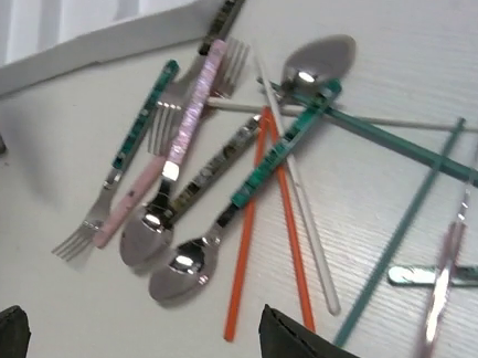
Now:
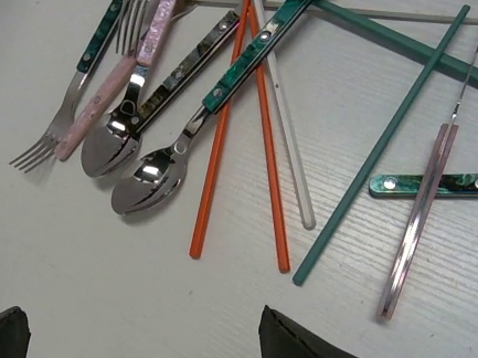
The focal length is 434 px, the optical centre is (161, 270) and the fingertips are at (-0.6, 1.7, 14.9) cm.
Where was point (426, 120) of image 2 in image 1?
[436, 215]
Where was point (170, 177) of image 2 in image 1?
[203, 266]
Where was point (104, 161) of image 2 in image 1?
[141, 252]
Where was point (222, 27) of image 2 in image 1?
[244, 131]
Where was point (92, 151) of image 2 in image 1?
[129, 243]
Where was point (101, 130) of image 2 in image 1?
[136, 223]
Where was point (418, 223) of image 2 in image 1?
[437, 309]
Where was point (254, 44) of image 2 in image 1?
[275, 147]
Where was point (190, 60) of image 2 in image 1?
[217, 160]
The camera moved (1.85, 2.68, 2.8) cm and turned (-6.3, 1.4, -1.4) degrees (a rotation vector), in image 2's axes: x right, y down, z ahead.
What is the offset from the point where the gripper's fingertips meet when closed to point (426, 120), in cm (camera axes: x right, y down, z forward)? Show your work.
Match in image 1: (436, 215)
Lens distortion: small
Without the rotation = (436, 215) rotated by (6.3, -1.4, 1.4) degrees = (428, 174)
Disparity in y = 174 - 120 = 54 px
Pixels from centre = 174 - 270 = -96 px
Depth = (focal length * move down - pixels from centre * move ahead) / disparity = (434 * 2.68 - (-96) * 2.8) / 54 = (1163.12 - (-268.8)) / 54 = 1431.92 / 54 = 26.5 cm
Right of the camera ≈ 16.4 cm
Down from the camera ≈ -9.3 cm
Offset = (right, down, depth) - fingertips = (16.4, -9.3, 26.5) - (-0.6, 1.7, 14.9) = (17.0, -11.0, 11.6) cm
Between the fingers? no
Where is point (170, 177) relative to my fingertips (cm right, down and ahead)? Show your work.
Match in image 1: (203, 266)
Lens distortion: small
Without the rotation = (203, 266) rotated by (6.3, -1.4, 1.4) degrees = (193, 219)
Disparity in y = 219 - 177 = 42 px
Pixels from centre = 219 - 270 = -51 px
Depth = (focal length * move down - pixels from centre * move ahead) / disparity = (434 * 2.68 - (-51) * 2.8) / 42 = (1163.12 - (-142.8)) / 42 = 1305.92 / 42 = 31.1 cm
Right of the camera = (x - centre x) * depth / focal length = (170 - 161) * 31.1 / 434 = 0.6 cm
Down from the camera = (y - centre y) * depth / focal length = (177 - 270) * 31.1 / 434 = -6.7 cm
Offset = (right, down, depth) - fingertips = (0.6, -6.7, 31.1) - (-0.6, 1.7, 14.9) = (1.2, -8.4, 16.2) cm
Between the fingers? no
